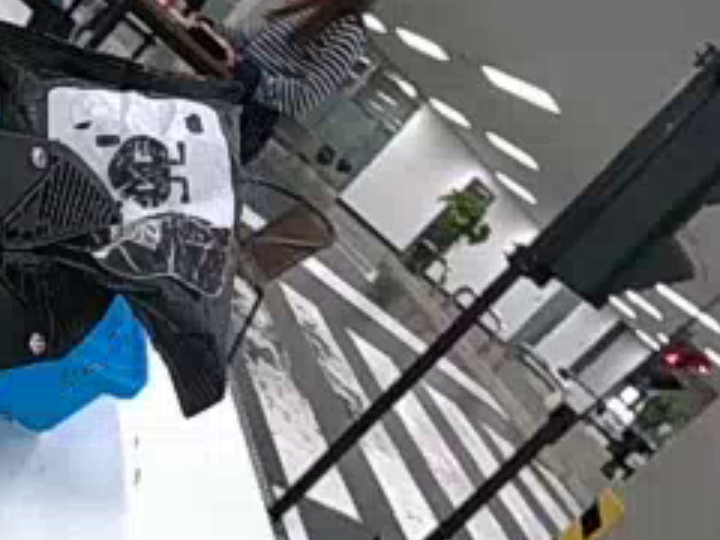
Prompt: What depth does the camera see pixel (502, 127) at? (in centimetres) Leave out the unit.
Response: 656.4

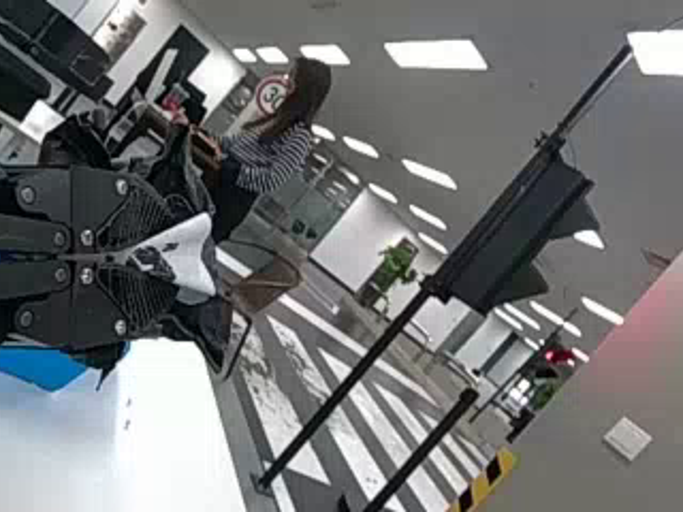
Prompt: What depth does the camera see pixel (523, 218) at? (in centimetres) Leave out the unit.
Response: 195.7

